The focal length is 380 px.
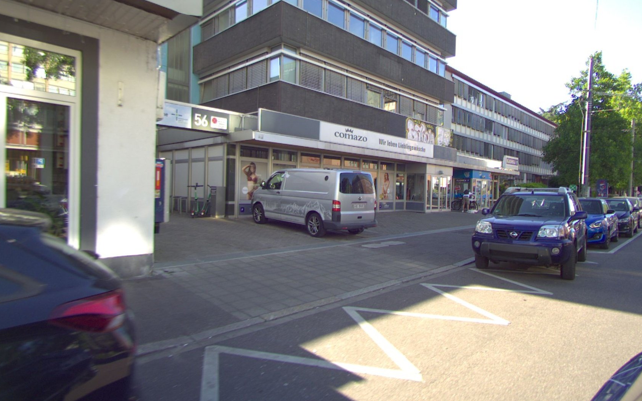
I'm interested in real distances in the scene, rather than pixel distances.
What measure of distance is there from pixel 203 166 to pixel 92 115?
1022 cm

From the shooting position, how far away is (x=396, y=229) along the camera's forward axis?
1325 cm

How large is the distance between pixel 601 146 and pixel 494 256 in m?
36.1

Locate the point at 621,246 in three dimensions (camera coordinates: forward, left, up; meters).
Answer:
(11.23, -8.88, -1.30)

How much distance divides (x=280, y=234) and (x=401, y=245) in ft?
11.1

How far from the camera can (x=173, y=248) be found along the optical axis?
26.3ft

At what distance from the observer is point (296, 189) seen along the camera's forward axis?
11441 millimetres

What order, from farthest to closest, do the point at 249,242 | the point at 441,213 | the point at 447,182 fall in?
1. the point at 447,182
2. the point at 441,213
3. the point at 249,242

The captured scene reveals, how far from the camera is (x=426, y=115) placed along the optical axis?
23.1 m

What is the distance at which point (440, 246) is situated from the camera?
9959 mm

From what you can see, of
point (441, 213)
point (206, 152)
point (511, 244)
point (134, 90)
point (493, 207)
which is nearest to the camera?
point (134, 90)

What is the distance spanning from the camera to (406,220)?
16.5 meters

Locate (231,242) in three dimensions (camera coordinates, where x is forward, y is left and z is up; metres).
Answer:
(9.12, 2.17, -0.98)

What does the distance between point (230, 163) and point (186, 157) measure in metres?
3.65

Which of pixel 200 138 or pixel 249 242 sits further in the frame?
pixel 200 138

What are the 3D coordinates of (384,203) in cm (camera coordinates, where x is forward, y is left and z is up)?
(2084, -349, -15)

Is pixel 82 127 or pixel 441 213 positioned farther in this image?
pixel 441 213

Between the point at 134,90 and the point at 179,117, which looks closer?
the point at 134,90

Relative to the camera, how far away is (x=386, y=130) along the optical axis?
1942 cm

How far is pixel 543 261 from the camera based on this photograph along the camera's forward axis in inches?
269

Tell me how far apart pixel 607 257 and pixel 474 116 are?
146ft

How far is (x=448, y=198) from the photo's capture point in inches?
973

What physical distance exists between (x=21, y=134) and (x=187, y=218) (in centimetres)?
540
